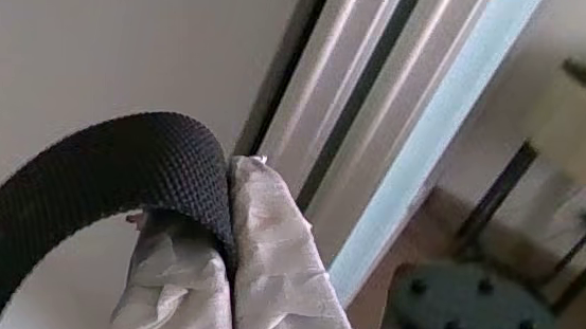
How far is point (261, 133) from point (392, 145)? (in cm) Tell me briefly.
The vector from point (261, 133) to point (392, 145) has a length of 9.4 cm.
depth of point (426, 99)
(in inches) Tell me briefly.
Along the camera's viewing axis, point (426, 99) is 16.4 in out.
